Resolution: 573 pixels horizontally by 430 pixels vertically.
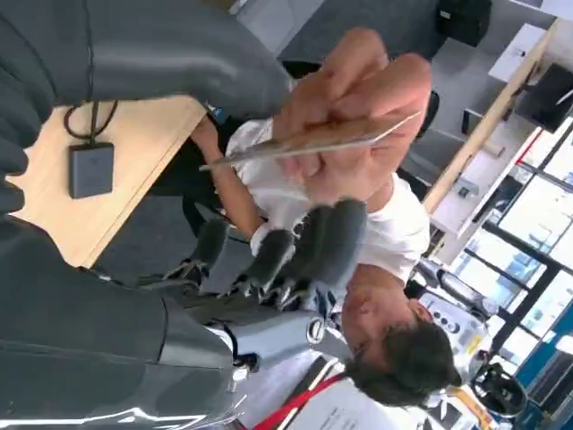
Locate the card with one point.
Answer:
[315,140]

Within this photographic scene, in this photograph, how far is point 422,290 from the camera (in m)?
1.951

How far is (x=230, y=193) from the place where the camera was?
91.6cm

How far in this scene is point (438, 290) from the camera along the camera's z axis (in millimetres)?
2087

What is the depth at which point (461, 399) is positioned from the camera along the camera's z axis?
1.759m
